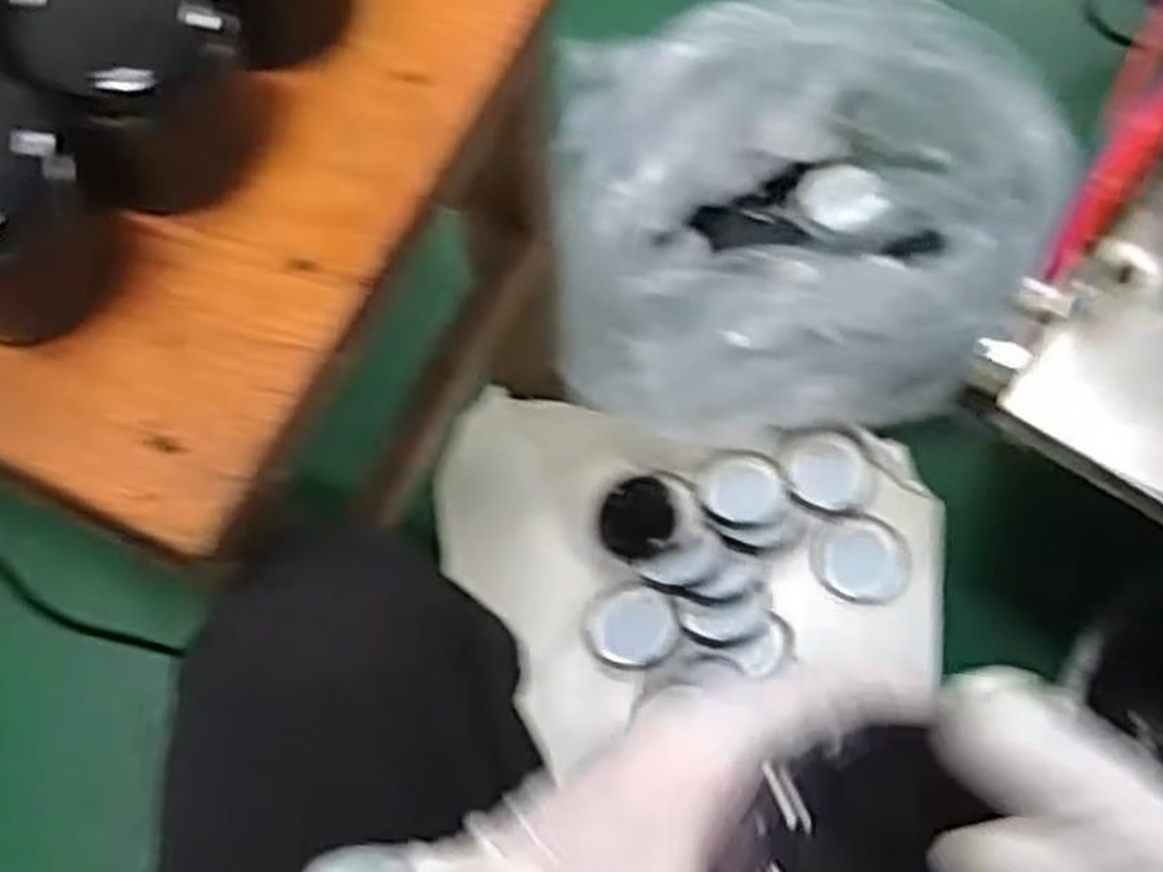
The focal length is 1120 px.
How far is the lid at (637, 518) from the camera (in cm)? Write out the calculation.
Edge pixels: (635, 475), (635, 562)
Physical span ≈ 6.5 cm
Span in the image = 562 − 475 = 87 px
Distance = focal length × physical span ÷ span in the image = 1120 × 6.5 ÷ 87 = 83.7 cm
